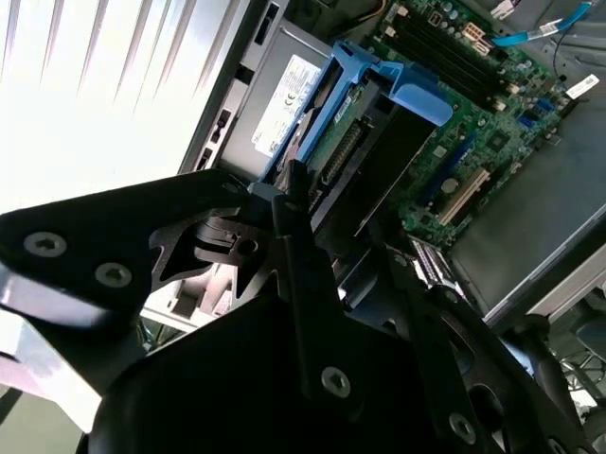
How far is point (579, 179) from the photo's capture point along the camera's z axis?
382mm

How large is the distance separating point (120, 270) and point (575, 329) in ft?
3.592

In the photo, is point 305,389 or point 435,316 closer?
point 305,389

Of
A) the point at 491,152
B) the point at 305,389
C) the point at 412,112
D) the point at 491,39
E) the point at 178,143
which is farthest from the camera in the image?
the point at 491,152

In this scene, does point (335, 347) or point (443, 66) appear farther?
point (443, 66)

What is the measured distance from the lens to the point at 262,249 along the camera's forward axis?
11.6cm

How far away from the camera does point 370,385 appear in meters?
0.073

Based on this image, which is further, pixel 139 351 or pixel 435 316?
pixel 435 316

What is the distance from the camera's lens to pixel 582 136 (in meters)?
0.400

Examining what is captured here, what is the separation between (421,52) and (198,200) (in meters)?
0.371

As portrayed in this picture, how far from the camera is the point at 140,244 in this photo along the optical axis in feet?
0.255

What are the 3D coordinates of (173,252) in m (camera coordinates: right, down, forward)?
(-0.035, 0.007, 0.101)

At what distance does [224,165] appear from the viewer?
0.307 m

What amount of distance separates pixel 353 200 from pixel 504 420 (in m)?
0.080

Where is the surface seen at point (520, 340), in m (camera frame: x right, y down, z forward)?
(0.362, 0.191, 0.615)

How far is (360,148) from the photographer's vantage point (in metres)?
0.131

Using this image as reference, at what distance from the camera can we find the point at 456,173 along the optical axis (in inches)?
18.33

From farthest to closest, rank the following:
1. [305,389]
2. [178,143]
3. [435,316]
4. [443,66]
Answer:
[443,66] → [178,143] → [435,316] → [305,389]

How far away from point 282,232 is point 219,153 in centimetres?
20.5

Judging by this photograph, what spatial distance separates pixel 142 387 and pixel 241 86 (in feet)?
0.803

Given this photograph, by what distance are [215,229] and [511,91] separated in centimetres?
41.8

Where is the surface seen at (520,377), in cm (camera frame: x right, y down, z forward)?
(5.7, 4.0, 9.6)

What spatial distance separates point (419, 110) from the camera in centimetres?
12.0
